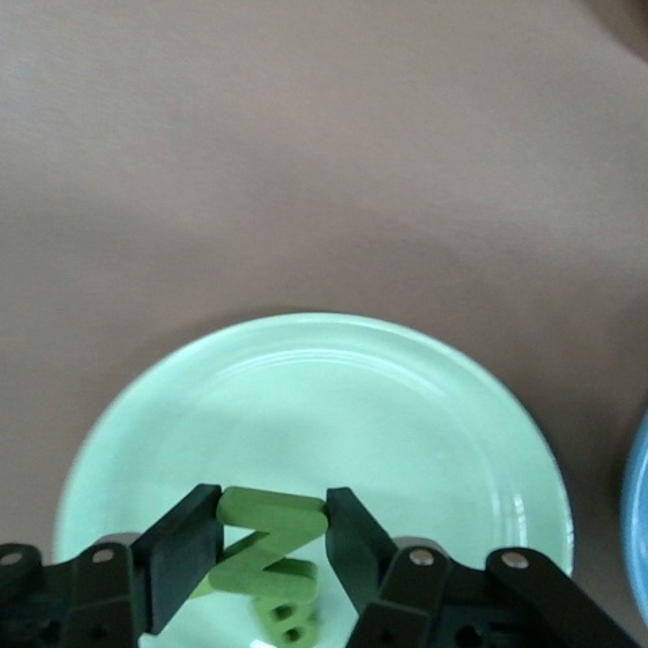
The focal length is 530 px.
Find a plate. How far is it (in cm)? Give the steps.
Pixel: (307, 404)
Edges: (90, 434), (545, 445)
Size in the image = sqrt((545 - 90)^2 + (445 - 434)^2) = 455 px
Actual size ≈ 16.7 cm
Depth = focal length * actual size / size in the image = 530 * 16.7 / 455 = 19.5 cm
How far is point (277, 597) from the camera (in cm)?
14.7
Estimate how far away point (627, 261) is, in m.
0.213
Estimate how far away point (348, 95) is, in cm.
20.3
